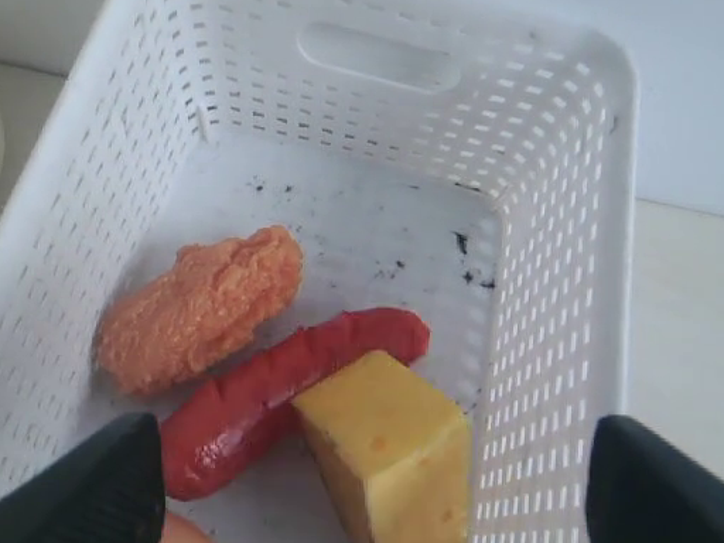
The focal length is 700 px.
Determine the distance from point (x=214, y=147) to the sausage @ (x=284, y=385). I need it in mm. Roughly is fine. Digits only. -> 105
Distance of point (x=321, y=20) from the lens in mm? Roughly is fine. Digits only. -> 215
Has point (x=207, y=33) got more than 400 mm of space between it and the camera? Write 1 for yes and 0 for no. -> 0
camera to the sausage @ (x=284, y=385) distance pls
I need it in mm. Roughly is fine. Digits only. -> 209
